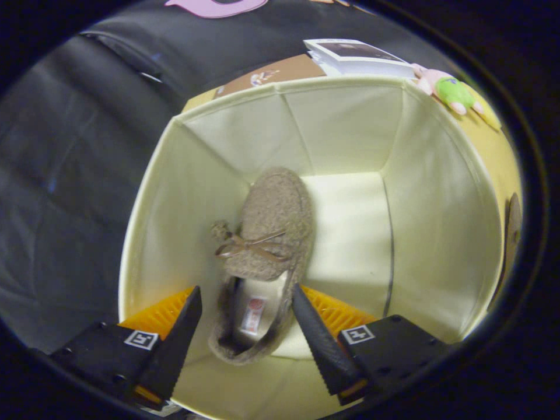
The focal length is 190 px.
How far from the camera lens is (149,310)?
0.082 m

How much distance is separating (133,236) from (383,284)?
0.825 feet

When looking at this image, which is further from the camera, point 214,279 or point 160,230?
point 214,279

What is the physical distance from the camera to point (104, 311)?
31.8 cm

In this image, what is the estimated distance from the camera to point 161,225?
4.83 inches

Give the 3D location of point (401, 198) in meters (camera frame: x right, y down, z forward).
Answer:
(0.128, -0.015, 0.172)

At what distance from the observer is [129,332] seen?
0.160 feet

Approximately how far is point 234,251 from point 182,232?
57 mm

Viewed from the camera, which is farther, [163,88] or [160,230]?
[163,88]

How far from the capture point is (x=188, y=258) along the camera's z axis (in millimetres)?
145

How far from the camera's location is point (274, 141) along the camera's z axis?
0.598ft

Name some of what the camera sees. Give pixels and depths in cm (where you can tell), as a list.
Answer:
- plush toy (453, 93)
- shoe (266, 245): 17.8 cm
- booklet (360, 55)
- open storage box (196, 175): 16.4 cm

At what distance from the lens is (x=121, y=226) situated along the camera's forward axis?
46.0 centimetres

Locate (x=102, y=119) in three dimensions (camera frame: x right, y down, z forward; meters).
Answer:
(-0.550, -0.357, 0.342)

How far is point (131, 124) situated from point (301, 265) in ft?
2.426

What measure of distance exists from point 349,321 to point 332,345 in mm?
26

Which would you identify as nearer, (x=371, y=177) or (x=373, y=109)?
(x=373, y=109)

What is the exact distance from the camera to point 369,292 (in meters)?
0.190
